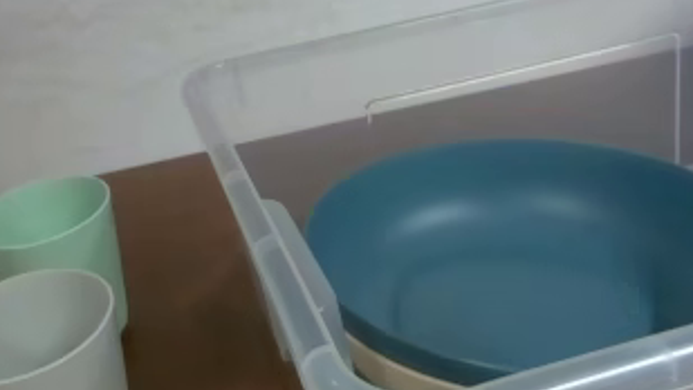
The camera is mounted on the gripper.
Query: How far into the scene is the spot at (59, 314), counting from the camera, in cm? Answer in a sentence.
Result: The spot at (59, 314) sits 31.5 centimetres from the camera.
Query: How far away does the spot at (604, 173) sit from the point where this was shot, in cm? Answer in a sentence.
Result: From the viewpoint of this photo, the spot at (604, 173) is 40.7 centimetres away.
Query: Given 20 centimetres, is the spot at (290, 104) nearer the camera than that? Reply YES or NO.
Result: NO
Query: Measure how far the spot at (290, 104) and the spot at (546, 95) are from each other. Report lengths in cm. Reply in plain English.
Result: Straight-line distance, the spot at (290, 104) to the spot at (546, 95): 15.2 centimetres.
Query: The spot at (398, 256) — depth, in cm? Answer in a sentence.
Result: Seen from the camera, the spot at (398, 256) lies at a depth of 39.6 centimetres.
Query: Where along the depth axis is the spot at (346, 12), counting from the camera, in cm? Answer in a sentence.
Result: The distance between the lens and the spot at (346, 12) is 61.6 centimetres.
